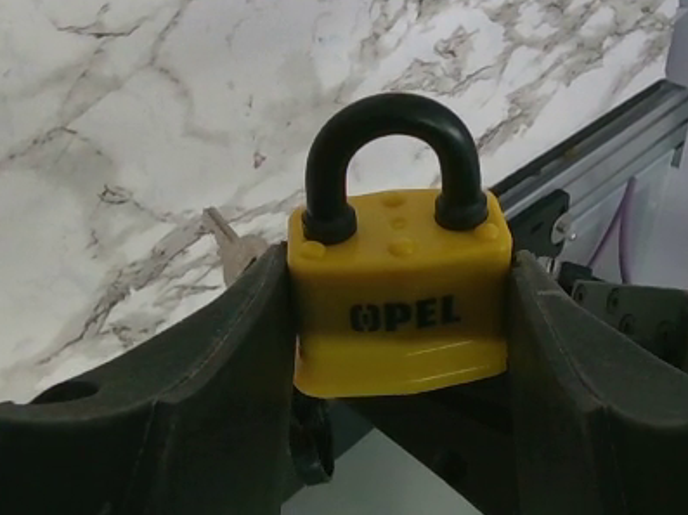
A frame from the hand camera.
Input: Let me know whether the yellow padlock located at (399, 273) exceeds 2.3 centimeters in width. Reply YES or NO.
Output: YES
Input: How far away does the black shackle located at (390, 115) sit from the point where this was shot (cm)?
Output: 12.1 centimeters or so.
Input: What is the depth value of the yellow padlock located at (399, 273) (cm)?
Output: 12.7 centimeters.
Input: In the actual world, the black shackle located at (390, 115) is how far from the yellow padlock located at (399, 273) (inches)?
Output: My estimate is 1.2 inches.
